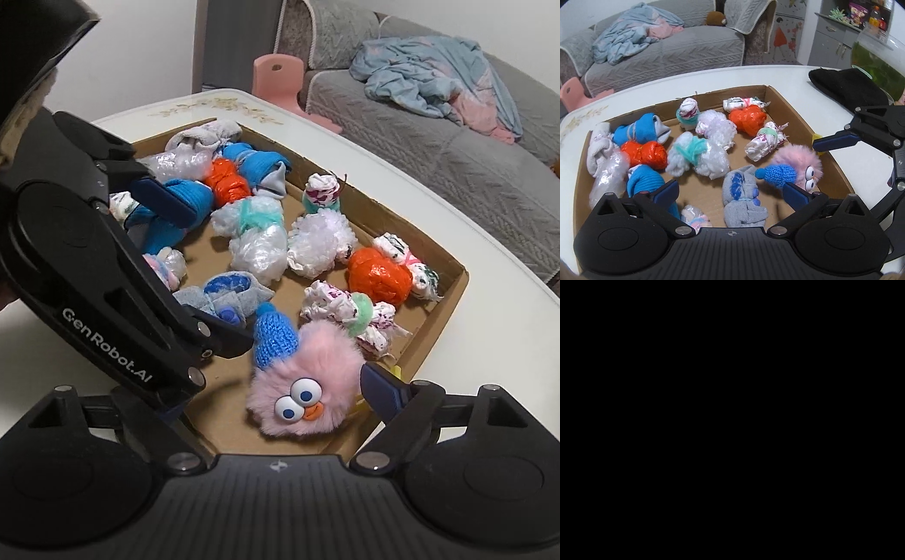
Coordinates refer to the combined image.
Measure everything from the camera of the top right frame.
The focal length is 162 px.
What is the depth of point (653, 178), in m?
0.17
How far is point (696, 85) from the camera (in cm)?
35.1
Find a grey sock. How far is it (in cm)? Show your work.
Position in the image: (743, 197)
Endpoints: (722, 198), (758, 196)
Apparent size = sqrt((758 - 722)**2 + (198 - 196)**2) = 36 px
Actual size ~ 4.0 cm
Depth = focal length * actual size / apparent size = 162 * 4.0 / 36 = 18.0 cm
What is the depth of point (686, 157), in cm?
19.6
